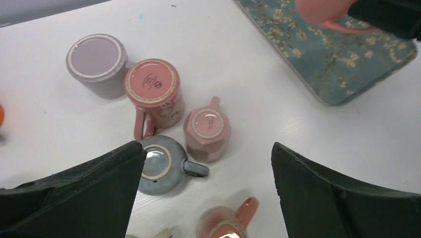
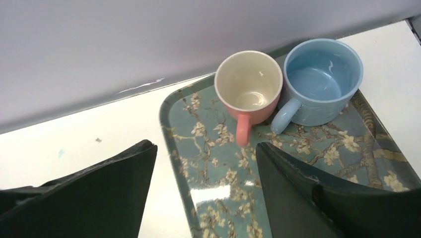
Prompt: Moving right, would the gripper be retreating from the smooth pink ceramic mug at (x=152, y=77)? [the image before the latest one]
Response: yep

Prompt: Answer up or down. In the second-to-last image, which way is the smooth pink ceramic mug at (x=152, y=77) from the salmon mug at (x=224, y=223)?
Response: up

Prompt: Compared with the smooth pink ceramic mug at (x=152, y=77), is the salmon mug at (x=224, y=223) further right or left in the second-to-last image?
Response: right

